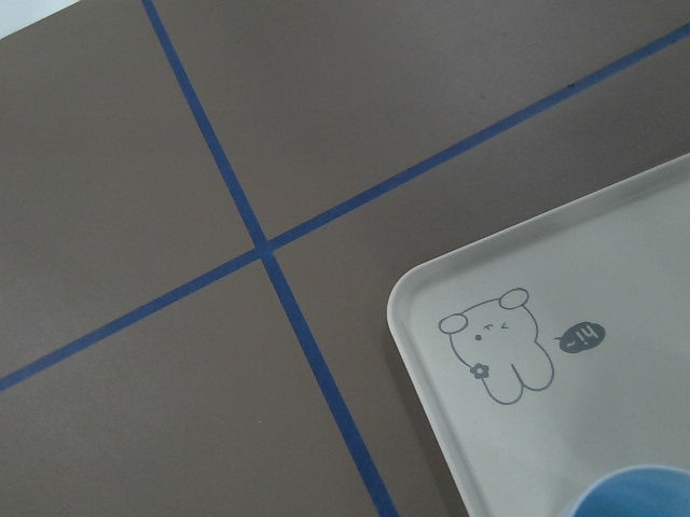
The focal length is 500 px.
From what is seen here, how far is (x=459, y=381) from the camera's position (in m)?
0.297

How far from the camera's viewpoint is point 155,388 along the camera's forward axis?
1.069ft

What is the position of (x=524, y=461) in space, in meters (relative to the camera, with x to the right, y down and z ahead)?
(0.098, 0.109, 0.273)

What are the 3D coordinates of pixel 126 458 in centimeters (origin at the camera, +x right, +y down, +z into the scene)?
(-13.5, 12.2, 30.9)

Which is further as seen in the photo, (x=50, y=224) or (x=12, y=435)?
(x=50, y=224)

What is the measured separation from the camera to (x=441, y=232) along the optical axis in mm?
343

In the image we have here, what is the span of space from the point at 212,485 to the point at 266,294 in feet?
0.399

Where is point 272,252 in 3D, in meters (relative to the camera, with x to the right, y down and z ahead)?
(-0.052, -0.006, 0.357)

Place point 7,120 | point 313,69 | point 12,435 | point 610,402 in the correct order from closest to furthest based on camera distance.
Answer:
1. point 610,402
2. point 12,435
3. point 313,69
4. point 7,120

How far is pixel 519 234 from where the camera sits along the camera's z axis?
0.331 metres

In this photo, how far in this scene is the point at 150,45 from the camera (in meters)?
0.474

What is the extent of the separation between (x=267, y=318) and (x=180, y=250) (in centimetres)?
9.0

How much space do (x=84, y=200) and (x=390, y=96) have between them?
0.855 feet

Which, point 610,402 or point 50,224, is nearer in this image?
point 610,402

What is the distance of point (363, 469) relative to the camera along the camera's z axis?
11.24 inches

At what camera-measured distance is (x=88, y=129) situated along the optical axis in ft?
1.437

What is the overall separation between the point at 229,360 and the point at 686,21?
1.415 feet

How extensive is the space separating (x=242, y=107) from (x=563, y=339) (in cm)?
30.6

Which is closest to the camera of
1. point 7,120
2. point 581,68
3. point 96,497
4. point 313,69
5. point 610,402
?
point 610,402

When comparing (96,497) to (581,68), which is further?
(581,68)

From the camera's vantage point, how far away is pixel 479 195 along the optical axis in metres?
0.351

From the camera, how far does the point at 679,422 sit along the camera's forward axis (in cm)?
27.0

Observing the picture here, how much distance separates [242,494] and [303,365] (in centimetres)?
8.2
